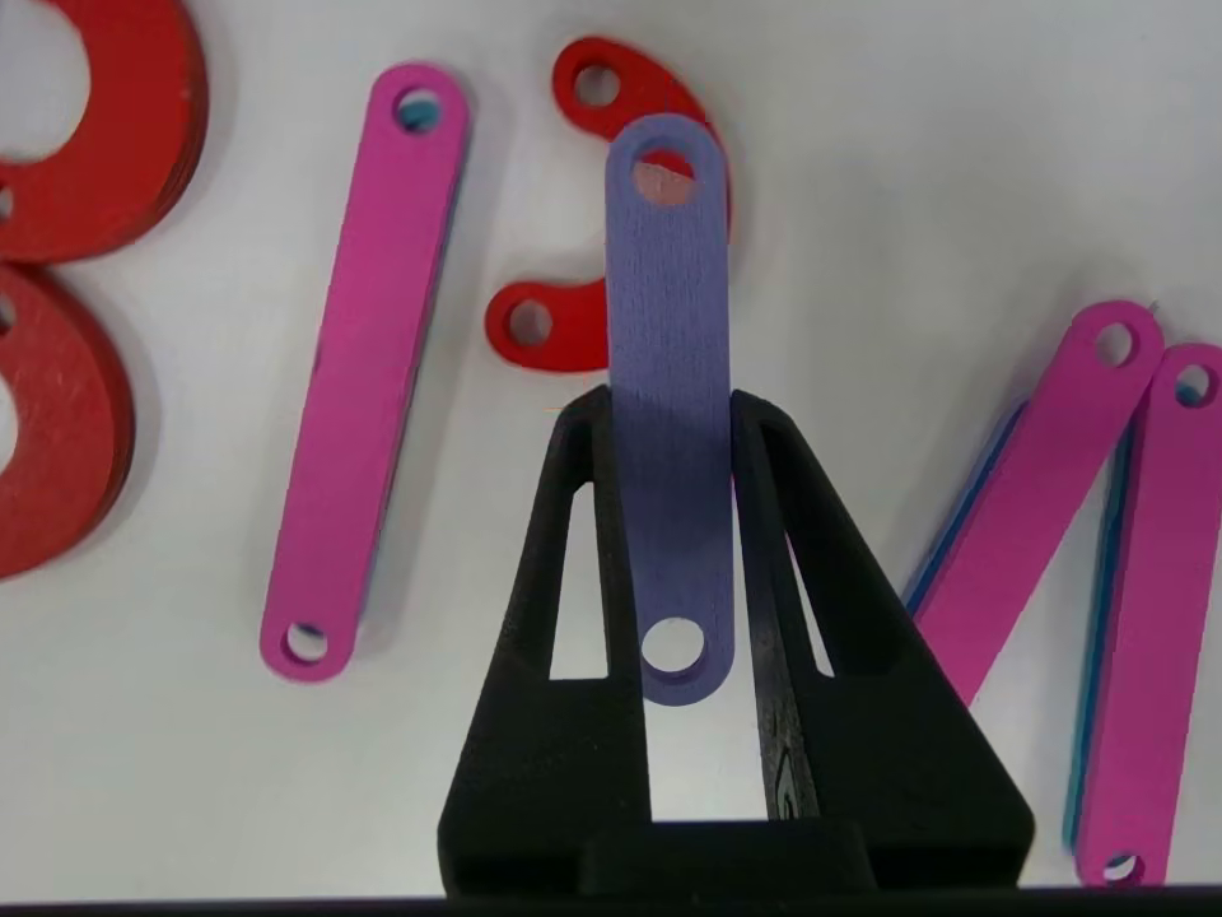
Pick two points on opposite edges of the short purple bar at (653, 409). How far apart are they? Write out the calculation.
Real span ≈ 1.8 cm
Edge pixels: (612, 411), (729, 408)
Span in pixels = √((729 - 612)² + (411 - 408)²) = 117 px
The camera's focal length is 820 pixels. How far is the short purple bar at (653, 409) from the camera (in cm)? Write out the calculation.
Depth = focal length × real span / span in pixels = 820 × 1.8 / 117 = 12.6 cm
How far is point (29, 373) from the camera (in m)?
0.167
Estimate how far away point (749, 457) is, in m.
0.113
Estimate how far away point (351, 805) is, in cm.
19.0
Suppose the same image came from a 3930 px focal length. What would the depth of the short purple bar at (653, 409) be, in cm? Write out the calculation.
Depth = focal length × real span / span in pixels = 3930 × 1.8 / 117 = 60.5 cm
